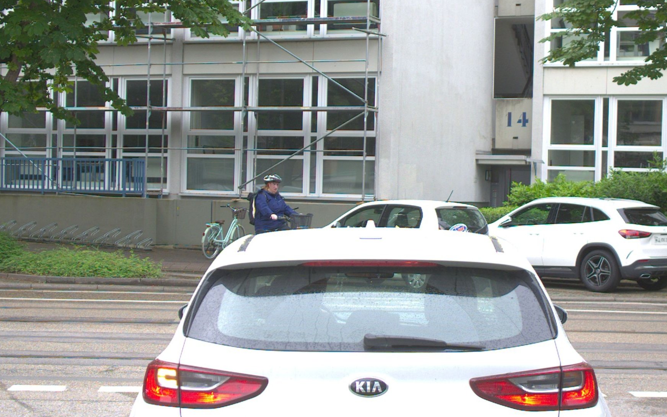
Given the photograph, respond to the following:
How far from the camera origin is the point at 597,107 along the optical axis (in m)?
40.3

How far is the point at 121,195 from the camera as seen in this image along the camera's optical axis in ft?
108

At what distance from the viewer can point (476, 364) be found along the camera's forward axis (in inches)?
169

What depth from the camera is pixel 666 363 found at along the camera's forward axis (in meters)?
12.5

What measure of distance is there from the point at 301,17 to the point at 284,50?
3.72 feet

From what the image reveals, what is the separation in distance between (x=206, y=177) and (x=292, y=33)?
164 inches

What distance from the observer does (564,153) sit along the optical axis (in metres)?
36.4

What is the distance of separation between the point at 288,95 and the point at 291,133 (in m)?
5.87

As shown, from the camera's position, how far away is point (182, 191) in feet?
106

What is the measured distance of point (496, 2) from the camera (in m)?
36.2

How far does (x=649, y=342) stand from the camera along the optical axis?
14.2 metres

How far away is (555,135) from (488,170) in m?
2.04

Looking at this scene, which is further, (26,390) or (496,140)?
(496,140)

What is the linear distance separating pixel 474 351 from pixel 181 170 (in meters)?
28.4

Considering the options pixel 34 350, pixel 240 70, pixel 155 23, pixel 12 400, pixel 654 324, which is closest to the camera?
pixel 12 400

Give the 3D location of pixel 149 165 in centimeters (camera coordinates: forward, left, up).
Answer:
(3098, 435, 101)

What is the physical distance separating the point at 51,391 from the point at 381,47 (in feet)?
68.0

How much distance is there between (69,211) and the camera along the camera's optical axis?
31.8 metres

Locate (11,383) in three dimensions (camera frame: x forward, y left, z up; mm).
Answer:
(10736, 2629, -1414)

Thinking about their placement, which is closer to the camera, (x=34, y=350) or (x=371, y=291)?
(x=371, y=291)

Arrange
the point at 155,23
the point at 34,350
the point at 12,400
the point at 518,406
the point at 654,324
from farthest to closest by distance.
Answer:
the point at 155,23 → the point at 654,324 → the point at 34,350 → the point at 12,400 → the point at 518,406

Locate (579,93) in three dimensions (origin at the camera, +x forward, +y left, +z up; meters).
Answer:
(35.45, -6.64, 3.08)
